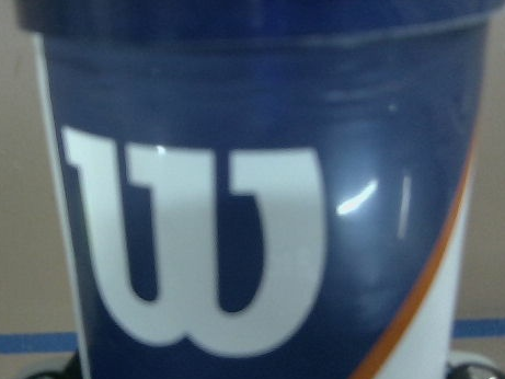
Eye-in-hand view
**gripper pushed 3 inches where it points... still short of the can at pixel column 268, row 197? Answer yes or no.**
no

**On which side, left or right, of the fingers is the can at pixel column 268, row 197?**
right

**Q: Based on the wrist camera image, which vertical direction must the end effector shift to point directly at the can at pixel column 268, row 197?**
up

